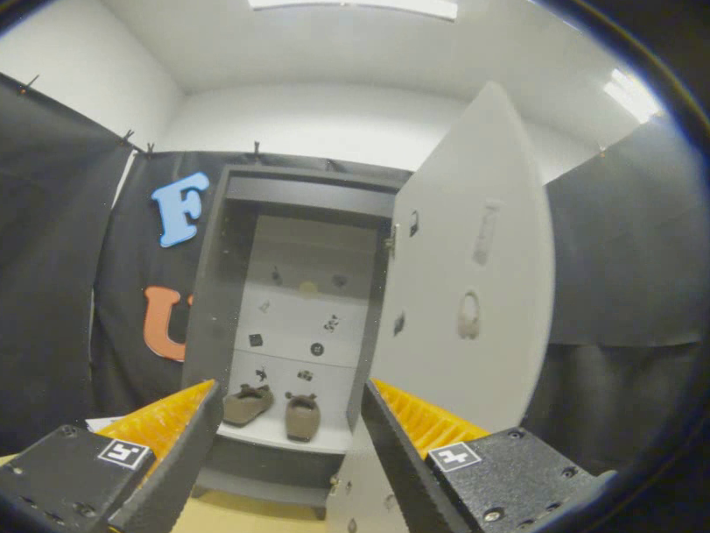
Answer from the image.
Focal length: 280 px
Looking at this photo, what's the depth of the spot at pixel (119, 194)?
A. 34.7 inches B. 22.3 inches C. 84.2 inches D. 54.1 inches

A

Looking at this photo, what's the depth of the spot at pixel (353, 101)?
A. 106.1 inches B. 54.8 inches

B

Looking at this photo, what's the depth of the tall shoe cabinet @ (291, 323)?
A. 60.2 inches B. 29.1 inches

B

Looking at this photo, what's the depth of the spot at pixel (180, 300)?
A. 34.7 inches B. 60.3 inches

A

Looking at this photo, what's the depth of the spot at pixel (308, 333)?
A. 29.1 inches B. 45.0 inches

A

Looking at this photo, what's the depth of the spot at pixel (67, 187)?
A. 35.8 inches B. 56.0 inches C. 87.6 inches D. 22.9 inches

D

